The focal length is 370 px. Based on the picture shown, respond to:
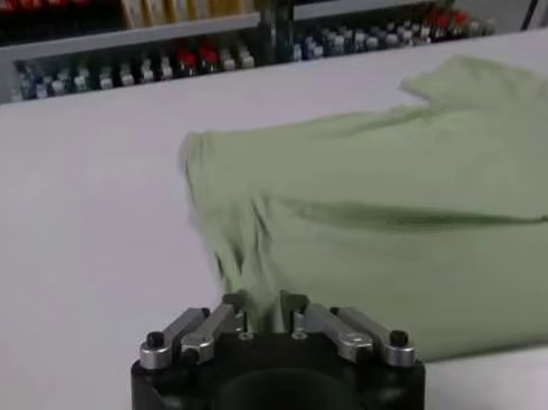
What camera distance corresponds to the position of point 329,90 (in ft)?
1.841

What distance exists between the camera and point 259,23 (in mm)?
1256

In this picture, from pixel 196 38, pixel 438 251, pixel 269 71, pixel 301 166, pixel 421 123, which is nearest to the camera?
pixel 438 251

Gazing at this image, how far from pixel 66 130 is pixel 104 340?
349mm

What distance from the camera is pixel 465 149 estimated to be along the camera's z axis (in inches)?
16.93

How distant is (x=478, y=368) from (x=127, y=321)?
23.7cm

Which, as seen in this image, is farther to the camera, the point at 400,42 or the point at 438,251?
the point at 400,42

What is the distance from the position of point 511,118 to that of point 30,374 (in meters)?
0.570

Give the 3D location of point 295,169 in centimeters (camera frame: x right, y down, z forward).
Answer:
(2.2, -3.8, 40.3)

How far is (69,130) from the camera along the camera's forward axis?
0.484 meters

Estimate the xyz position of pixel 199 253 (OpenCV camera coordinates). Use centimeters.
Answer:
(-6.5, 4.2, 31.3)

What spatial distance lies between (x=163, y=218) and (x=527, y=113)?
0.470 m

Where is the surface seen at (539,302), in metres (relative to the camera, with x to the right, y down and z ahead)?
(0.189, 0.070, 0.277)

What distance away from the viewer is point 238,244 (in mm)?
313

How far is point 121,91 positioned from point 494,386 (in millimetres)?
591

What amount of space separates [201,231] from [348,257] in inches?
5.19

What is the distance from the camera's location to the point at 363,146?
1.439ft

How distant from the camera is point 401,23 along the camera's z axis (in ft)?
5.094

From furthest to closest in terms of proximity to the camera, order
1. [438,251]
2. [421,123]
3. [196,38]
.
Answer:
[196,38] → [421,123] → [438,251]

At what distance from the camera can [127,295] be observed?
0.915ft

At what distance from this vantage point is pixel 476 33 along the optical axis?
60.19 inches

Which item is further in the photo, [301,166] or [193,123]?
[193,123]

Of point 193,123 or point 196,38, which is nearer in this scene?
point 193,123
